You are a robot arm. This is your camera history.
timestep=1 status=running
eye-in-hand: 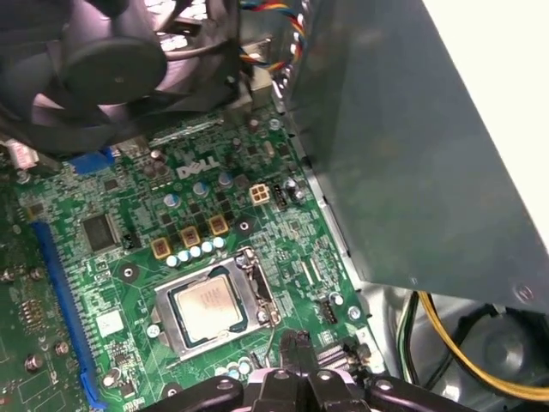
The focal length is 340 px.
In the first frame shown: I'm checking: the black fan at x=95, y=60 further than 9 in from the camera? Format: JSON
{"result": false}

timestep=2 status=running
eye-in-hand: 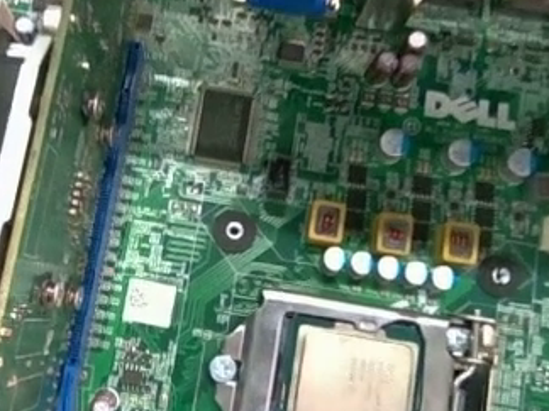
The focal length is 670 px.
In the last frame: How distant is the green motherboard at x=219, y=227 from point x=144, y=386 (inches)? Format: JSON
{"result_in": 1.9}

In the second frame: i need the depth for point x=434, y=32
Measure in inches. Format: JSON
{"result_in": 8.0}

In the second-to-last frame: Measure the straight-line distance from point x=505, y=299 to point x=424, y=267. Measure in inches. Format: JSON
{"result_in": 1.6}

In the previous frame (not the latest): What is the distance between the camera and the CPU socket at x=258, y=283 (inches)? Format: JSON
{"result_in": 8.3}

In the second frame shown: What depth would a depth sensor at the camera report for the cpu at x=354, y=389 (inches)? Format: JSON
{"result_in": 7.1}

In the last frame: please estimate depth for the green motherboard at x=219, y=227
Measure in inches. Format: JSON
{"result_in": 7.4}

